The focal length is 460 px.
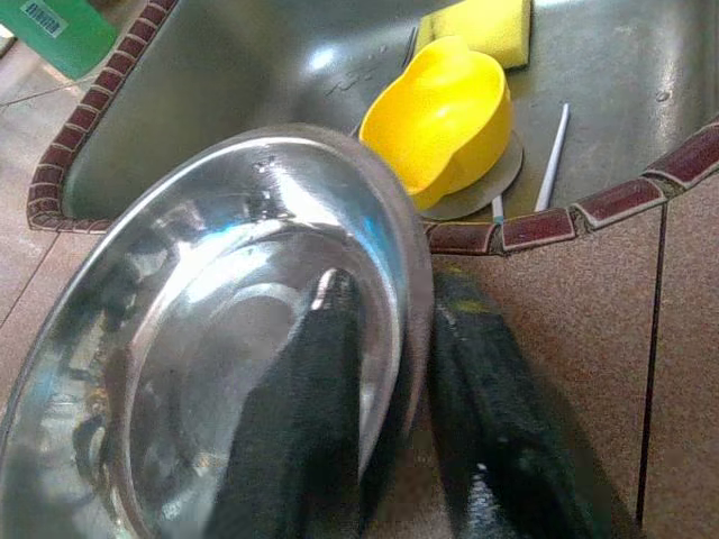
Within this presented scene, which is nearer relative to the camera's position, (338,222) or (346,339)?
(346,339)

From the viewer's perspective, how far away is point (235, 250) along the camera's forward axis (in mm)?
179

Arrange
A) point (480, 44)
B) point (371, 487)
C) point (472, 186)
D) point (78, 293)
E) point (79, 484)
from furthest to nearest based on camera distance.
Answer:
point (480, 44), point (472, 186), point (78, 293), point (79, 484), point (371, 487)

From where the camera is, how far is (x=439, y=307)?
0.089 metres

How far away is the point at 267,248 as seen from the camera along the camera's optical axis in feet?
0.566

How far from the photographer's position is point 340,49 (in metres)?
0.465

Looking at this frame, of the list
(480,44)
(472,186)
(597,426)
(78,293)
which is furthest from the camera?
(480,44)

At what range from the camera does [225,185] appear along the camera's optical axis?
165mm

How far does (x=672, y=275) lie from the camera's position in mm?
96

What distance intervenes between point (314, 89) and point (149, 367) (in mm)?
380

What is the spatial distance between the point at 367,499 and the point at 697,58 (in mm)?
312

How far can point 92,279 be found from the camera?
0.564 ft

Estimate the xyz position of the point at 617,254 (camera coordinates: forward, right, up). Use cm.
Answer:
(10.3, 6.0, 0.2)

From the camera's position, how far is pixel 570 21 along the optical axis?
13.59 inches

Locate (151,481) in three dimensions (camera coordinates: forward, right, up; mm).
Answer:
(151, -70, -74)

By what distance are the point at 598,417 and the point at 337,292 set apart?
5.9 cm

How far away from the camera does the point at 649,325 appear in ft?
0.309

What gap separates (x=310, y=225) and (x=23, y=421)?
11.6cm

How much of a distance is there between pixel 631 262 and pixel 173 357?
0.156 metres

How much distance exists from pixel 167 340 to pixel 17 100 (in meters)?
0.418

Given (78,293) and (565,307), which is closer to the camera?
(565,307)

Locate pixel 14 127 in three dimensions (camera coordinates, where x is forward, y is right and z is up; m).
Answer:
(0.403, -0.308, 0.121)

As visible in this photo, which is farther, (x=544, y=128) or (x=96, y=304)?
(x=544, y=128)
